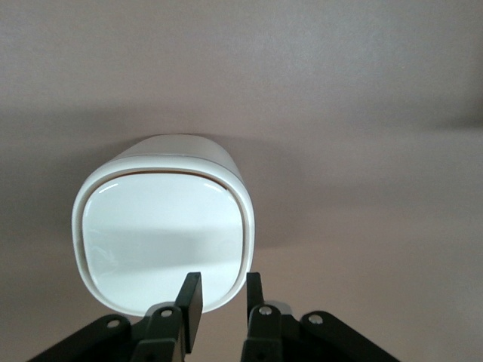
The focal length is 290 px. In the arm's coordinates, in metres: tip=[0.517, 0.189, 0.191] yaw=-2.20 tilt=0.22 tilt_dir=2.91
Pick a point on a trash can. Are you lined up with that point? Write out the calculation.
Trash can: pixel (162, 234)
Spot straight below the gripper: (224, 230)
Offset right in the picture ~ -0.044 m
Offset up in the picture ~ -0.001 m
Picture right, in the arm's axes = (cos(yaw), sin(yaw)) = (cos(-2.20), sin(-2.20)) = (-0.589, -0.808)
Picture up, in the arm's axes = (-sin(yaw), cos(yaw)) = (0.808, -0.589)
Move = offset right * picture right + offset up * picture up = -0.044 * (-0.589, -0.808) + (-0.001) * (0.808, -0.589) = (0.025, 0.036) m
Target = tip + move = (0.517, 0.189) + (0.025, 0.036) = (0.542, 0.225) m
Distance to move = sqrt(0.025**2 + 0.036**2) = 0.044 m
Lined up (within 0.02 m)? 0.044 >= 0.02, so no
